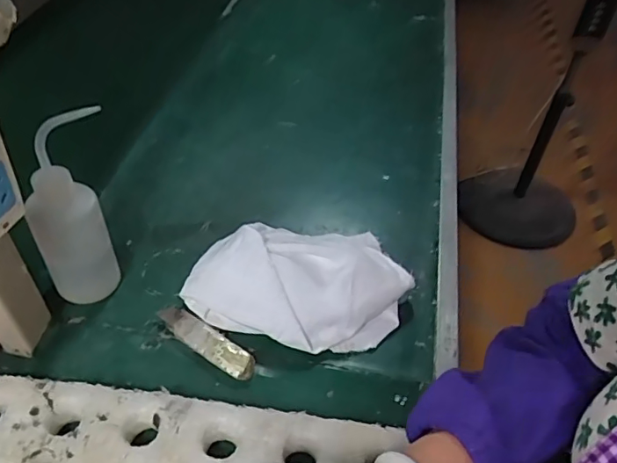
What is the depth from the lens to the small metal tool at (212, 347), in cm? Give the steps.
Edge pixels: (160, 310), (252, 374)
True size across the line of sight ≈ 10.4 cm
Size in the image = √((252 - 160)² + (374 - 310)²) = 112 px
Focal length ≈ 530 px
Distance = focal length × true size / size in the image = 530 × 10.4 / 112 = 49.2 cm
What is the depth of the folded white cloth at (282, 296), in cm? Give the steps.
Edge pixels: (187, 277), (404, 296)
True size across the line of sight ≈ 21.2 cm
Size in the image = √((404 - 187)² + (296 - 277)²) = 218 px
Distance = focal length × true size / size in the image = 530 × 21.2 / 218 = 51.5 cm
